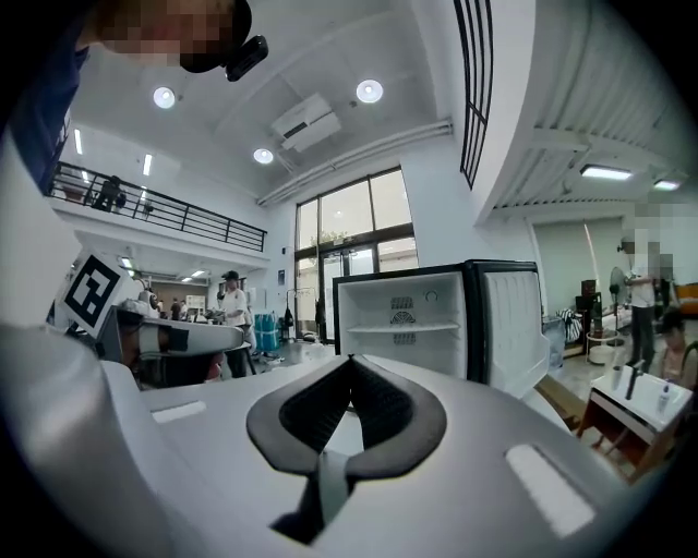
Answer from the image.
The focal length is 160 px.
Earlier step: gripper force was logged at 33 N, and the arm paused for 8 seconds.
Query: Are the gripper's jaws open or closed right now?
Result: Slightly open
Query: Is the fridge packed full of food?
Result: No, it looks empty
Query: How far from the fridge located at <419, 316> is the point at <404, 280>? A rough figure will do.
Result: 0.2 m.
Query: distance from camera to the point at <201, 306>? A rough figure will do.
Result: 4.2 m.
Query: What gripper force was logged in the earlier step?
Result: 33 N
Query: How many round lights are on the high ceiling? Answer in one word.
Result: Three
Query: How far from the camera would you say the fridge located at <419, 316> is? A rough figure will do.
Result: 0.6 m.
